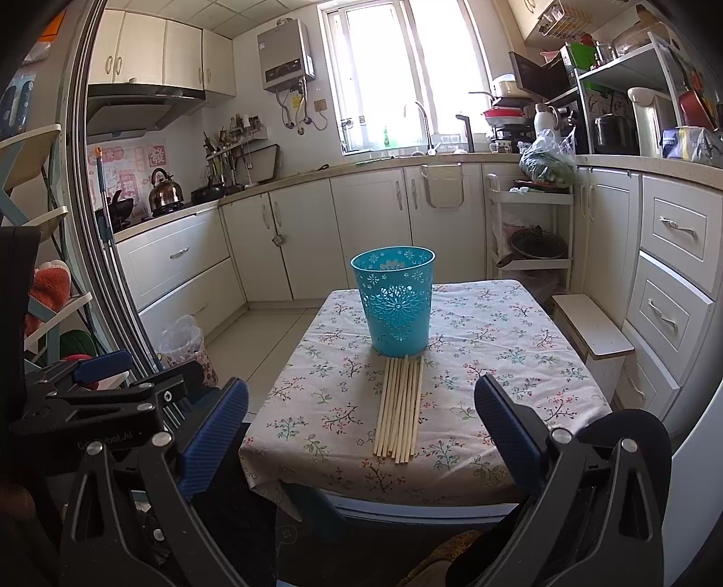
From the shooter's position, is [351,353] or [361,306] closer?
[351,353]

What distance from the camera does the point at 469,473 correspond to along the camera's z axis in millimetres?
240

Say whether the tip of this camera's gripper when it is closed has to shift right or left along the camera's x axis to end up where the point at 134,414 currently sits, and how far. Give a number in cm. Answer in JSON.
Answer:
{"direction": "left", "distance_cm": 9.7}

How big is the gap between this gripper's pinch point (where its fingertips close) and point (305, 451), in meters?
0.232

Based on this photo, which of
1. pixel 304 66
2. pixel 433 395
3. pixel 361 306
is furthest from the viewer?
pixel 304 66

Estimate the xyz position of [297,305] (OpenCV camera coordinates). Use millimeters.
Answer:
(-395, 18, 1680)

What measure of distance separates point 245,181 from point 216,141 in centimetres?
48.8

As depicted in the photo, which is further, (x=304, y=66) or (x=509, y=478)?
(x=304, y=66)

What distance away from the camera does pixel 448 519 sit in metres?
0.488

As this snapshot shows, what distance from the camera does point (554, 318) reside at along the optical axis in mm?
834

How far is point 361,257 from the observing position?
0.473 metres

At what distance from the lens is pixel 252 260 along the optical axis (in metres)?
1.603

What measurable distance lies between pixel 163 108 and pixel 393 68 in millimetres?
1544

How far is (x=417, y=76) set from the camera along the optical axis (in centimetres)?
138.9

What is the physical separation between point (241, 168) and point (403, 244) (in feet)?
4.547

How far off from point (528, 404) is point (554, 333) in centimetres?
18.3

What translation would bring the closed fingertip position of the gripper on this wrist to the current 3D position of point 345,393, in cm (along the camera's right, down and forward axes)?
(-2.6, 9.7, 26.5)

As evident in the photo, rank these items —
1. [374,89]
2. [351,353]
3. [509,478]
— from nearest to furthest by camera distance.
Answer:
[509,478], [351,353], [374,89]

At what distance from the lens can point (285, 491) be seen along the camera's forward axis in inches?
13.52

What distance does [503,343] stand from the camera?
1.427 ft

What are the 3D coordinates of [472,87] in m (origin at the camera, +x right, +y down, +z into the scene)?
(0.740, -1.441, 1.336)

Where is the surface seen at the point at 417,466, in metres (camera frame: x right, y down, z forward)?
(0.060, 0.179, 0.261)

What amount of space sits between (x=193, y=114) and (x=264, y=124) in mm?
698

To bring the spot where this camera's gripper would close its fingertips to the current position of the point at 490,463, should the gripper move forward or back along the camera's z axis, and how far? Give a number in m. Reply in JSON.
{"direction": "forward", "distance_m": 0.112}

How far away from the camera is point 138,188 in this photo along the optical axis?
1.292m

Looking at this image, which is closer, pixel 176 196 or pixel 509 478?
pixel 509 478

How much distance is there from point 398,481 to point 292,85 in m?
2.152
